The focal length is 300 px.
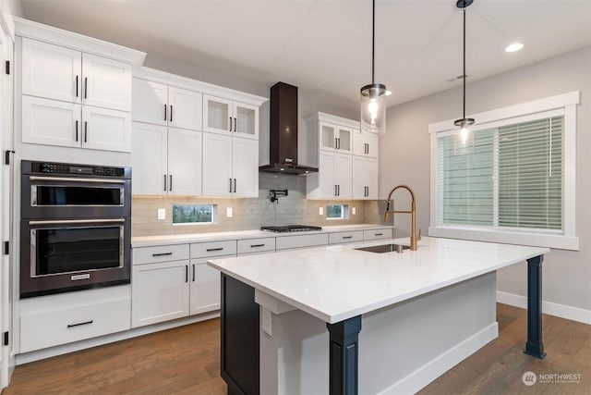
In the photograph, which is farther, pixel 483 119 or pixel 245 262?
pixel 483 119

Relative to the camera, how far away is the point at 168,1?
8.03ft

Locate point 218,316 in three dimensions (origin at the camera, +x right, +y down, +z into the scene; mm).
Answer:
(-843, 1302, 3328)

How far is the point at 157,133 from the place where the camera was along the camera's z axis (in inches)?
122

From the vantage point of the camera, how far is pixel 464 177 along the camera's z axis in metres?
4.27

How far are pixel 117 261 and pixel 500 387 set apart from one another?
10.1 feet

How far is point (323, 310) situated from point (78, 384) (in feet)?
6.83

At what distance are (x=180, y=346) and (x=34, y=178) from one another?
1755 millimetres

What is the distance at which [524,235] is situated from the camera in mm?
3559

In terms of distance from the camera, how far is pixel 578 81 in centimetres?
321

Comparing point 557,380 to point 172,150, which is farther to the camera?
point 172,150

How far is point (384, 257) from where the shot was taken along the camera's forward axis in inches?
81.3

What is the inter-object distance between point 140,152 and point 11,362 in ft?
6.20

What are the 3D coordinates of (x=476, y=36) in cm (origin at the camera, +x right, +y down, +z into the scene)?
(175, -155, 294)

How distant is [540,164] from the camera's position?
3533 millimetres

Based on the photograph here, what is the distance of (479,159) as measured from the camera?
4098 mm

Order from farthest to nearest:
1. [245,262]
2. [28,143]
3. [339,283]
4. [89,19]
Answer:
[89,19]
[28,143]
[245,262]
[339,283]

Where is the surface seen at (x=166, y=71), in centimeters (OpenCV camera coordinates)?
(-146, -142, 345)

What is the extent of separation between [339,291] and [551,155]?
3.58 meters

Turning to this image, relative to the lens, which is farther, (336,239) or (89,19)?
(336,239)

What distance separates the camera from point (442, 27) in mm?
2785

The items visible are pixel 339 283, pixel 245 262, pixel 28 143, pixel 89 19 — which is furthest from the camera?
pixel 89 19

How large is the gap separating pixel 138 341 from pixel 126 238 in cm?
94
